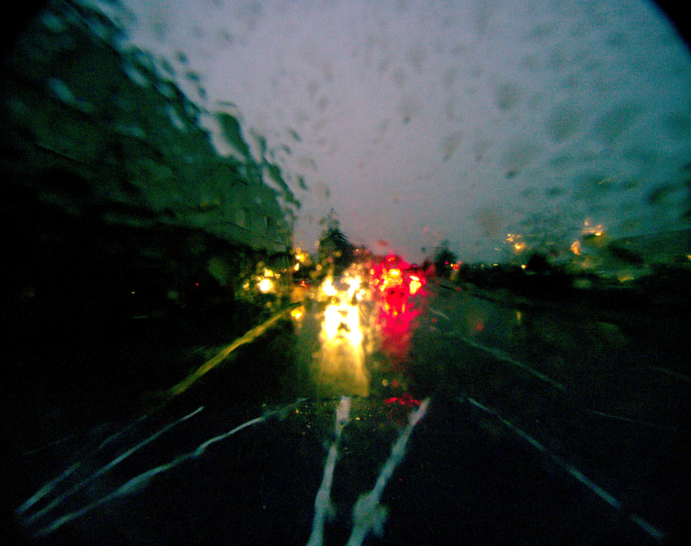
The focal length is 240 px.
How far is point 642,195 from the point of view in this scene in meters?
6.59

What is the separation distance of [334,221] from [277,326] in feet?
134

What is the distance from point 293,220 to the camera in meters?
25.5

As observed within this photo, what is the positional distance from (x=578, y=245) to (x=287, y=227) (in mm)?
26887

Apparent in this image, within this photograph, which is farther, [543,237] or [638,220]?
[543,237]

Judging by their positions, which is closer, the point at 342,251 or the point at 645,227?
the point at 645,227

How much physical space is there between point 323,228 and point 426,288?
1135 inches

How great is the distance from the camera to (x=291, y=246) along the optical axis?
25264 millimetres

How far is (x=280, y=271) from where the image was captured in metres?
21.2

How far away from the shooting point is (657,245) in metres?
6.53

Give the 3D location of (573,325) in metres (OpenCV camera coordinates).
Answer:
(7.12, 1.56, 7.64)

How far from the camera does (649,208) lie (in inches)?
256

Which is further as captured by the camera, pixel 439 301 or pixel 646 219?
pixel 439 301

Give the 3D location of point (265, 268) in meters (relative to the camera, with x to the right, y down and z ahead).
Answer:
(-6.20, -0.59, 18.42)

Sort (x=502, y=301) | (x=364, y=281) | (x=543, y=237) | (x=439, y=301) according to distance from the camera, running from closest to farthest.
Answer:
(x=502, y=301), (x=543, y=237), (x=439, y=301), (x=364, y=281)

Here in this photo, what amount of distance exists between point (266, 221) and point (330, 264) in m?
27.4

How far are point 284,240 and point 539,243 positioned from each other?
24.0 metres

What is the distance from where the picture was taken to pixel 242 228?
14986 mm

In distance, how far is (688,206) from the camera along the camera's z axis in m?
5.99

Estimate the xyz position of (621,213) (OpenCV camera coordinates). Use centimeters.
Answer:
(795, -179, 704)

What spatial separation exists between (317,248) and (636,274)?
41.0 metres

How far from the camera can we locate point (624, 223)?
703cm

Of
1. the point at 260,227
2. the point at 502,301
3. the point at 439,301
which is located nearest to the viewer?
the point at 502,301
